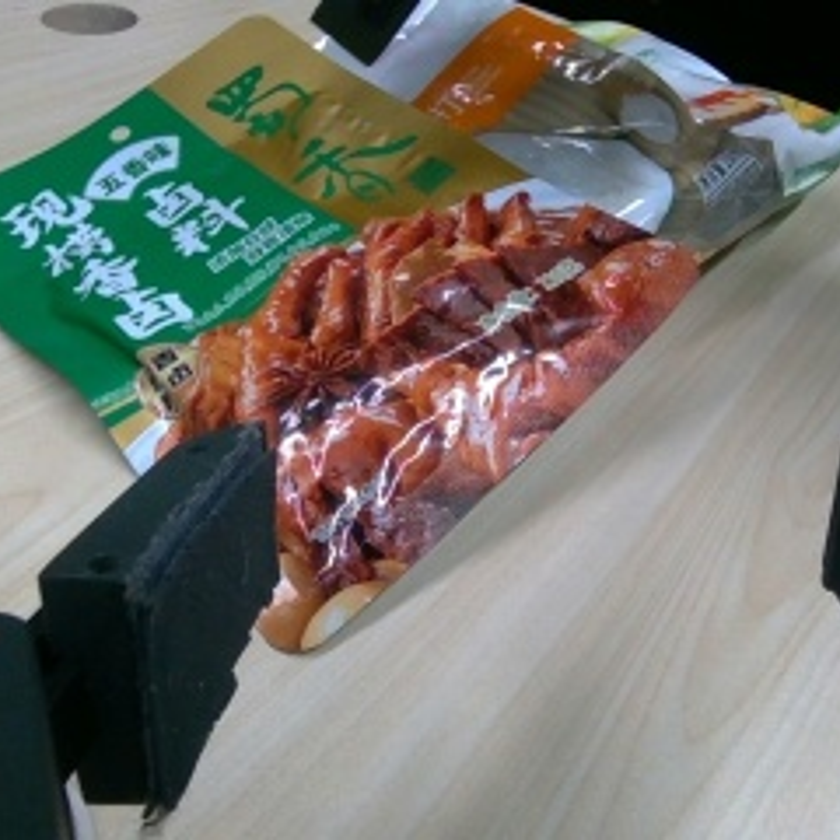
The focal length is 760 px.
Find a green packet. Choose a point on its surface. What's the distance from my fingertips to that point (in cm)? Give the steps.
Where the fingertips would meet: at (551, 470), depth ≈ 11.4 cm
Green packet: at (124, 243), depth ≈ 26.4 cm
Ahead = object depth - fingertip depth = 26.4 - 11.4 = 15.0 cm
Right of the fingertips ≈ -13.6 cm
Down from the fingertips ≈ -6.9 cm
Total distance = √(ahead² + right² + down²) = √(15.0² + (-13.6)² + (-6.9)²) = 21.4 cm
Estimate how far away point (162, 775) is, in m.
0.07
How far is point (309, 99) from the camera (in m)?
0.30
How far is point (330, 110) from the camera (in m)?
0.29
